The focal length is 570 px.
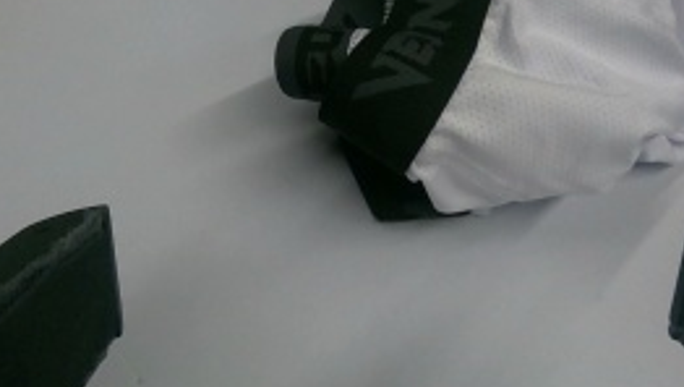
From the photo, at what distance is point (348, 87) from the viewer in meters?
0.184

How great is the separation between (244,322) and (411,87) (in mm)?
94

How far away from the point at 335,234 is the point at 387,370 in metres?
0.055

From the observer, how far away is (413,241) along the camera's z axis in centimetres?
21.8

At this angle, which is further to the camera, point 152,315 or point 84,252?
point 152,315

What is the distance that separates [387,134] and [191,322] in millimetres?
88

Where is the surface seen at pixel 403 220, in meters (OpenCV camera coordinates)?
(0.024, 0.011, 0.223)

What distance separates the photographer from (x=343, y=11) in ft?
0.831

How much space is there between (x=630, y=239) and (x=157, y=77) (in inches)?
8.51

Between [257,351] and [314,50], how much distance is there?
10.3 centimetres

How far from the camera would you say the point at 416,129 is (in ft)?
0.602

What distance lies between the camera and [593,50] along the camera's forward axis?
0.211 metres

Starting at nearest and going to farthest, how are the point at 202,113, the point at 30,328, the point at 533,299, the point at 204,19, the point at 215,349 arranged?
the point at 30,328 < the point at 215,349 < the point at 533,299 < the point at 202,113 < the point at 204,19

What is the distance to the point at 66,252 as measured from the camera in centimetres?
7.1

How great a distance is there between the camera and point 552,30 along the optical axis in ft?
0.694

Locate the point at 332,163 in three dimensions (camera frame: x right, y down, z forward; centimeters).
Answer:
(-0.4, -1.3, 23.6)

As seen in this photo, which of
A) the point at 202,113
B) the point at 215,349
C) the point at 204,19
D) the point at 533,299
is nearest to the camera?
the point at 215,349

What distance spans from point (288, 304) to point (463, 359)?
0.202ft

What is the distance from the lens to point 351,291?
200 millimetres

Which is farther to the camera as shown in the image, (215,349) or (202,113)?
(202,113)

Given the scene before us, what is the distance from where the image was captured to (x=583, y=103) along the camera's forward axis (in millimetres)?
192

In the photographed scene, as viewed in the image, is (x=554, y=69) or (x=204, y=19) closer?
(x=554, y=69)

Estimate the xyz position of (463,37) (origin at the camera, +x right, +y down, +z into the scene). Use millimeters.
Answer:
(45, -58, 209)
